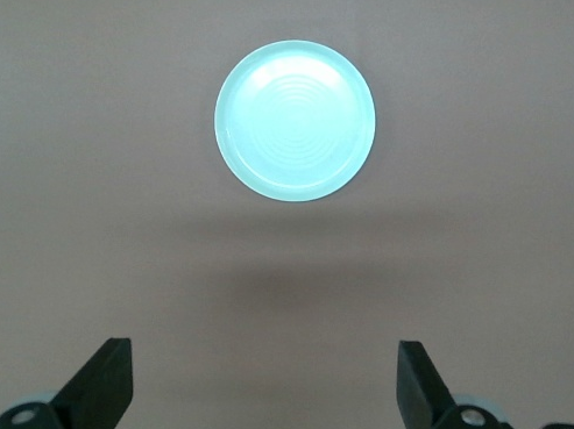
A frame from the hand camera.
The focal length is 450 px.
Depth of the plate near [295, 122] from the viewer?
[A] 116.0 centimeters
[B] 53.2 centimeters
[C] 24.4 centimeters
[B] 53.2 centimeters
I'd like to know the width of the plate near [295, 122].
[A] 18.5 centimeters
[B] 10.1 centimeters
[A] 18.5 centimeters
